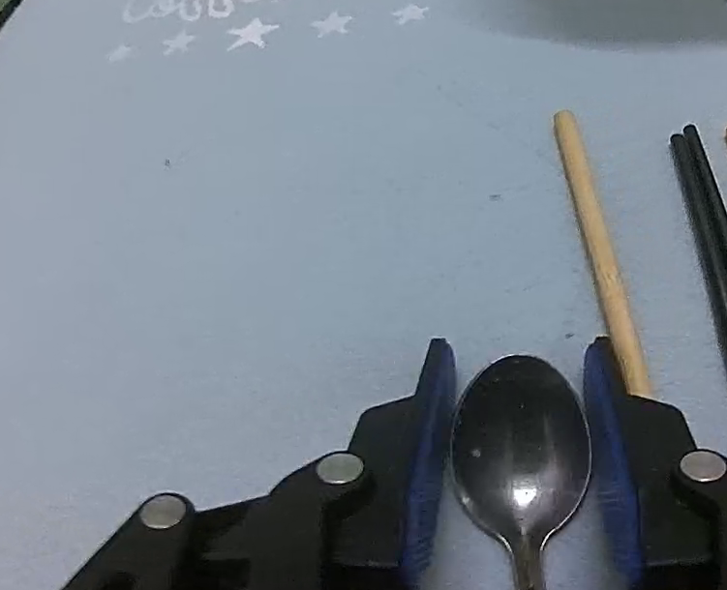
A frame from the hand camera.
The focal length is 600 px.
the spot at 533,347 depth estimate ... 5 in
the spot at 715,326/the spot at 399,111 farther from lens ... the spot at 399,111
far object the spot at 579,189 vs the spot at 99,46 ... the spot at 99,46
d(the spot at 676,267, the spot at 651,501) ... 3 in
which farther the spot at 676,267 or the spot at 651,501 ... the spot at 676,267
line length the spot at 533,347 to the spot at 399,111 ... 3 in
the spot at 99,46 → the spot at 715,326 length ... 9 in
